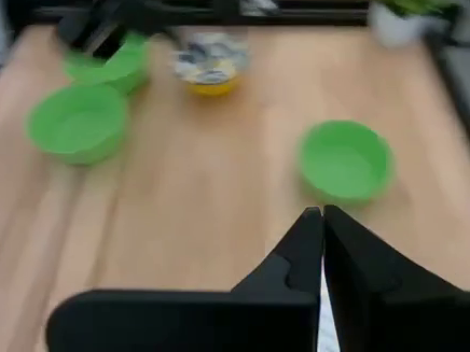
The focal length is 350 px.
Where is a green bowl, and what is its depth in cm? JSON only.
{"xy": [345, 156], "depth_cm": 49.7}
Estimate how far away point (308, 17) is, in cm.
67.0
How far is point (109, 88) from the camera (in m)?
0.50
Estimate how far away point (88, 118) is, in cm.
50.8
